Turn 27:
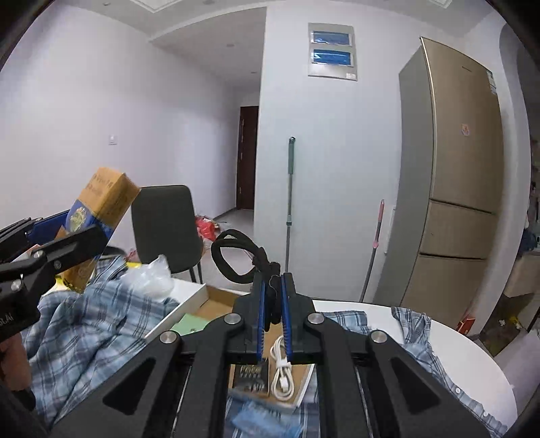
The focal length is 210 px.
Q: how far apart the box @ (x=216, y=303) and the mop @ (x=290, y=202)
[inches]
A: 39.7
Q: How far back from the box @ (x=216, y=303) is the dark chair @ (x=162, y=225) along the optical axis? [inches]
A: 23.5
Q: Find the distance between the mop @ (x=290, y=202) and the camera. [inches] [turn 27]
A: 52.3
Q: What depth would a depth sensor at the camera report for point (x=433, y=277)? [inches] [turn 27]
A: 29.7
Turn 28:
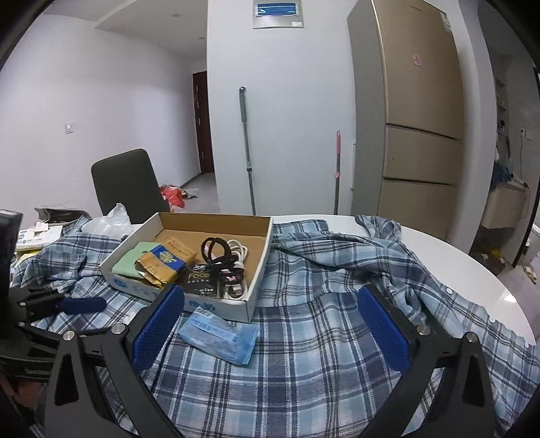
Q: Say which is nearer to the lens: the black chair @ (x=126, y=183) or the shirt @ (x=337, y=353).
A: shirt
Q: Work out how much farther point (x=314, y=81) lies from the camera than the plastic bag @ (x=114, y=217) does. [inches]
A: 25.6
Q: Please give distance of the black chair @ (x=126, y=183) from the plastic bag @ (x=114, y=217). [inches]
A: 25.1
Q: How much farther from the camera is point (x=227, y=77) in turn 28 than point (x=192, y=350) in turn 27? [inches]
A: 39.5
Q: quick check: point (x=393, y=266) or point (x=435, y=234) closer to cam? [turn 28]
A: point (x=393, y=266)
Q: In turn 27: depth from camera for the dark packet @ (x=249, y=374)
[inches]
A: 9.1
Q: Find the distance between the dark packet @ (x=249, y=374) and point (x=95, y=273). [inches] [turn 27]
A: 17.8
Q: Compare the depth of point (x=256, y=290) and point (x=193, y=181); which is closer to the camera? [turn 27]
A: point (x=256, y=290)
